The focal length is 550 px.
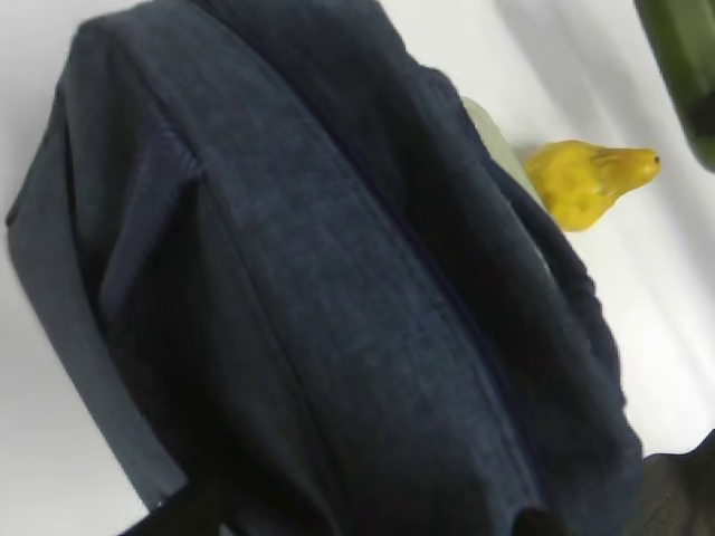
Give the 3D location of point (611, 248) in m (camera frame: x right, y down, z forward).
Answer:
(0.203, -0.001, 0.443)

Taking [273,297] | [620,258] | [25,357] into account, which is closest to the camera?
[273,297]

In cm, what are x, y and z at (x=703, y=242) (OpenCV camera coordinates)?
(30.7, -0.6, 49.3)

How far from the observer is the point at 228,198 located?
0.376ft

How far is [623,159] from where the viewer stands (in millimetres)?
328

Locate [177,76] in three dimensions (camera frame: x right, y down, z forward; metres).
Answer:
(-0.040, -0.038, 0.122)

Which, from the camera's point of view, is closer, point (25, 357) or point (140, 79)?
point (140, 79)

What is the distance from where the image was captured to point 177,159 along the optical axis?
0.116 meters

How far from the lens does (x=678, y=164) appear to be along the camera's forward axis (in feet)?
1.657

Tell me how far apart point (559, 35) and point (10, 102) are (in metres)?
0.414

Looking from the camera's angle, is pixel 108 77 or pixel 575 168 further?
pixel 575 168

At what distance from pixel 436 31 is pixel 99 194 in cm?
33.3

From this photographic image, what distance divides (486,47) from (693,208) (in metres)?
0.243

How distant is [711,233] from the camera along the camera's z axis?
0.502m

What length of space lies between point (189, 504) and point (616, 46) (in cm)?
53.1

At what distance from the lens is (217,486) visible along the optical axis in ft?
0.430

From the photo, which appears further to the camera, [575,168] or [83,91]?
[575,168]

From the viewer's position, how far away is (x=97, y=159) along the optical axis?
14.3cm

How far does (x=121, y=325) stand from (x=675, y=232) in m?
0.474

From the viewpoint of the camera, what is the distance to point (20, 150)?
281 mm

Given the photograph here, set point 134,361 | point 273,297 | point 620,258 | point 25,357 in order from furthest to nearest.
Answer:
point 620,258 → point 25,357 → point 134,361 → point 273,297

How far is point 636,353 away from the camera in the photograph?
427 millimetres

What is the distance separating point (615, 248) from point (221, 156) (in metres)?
0.404
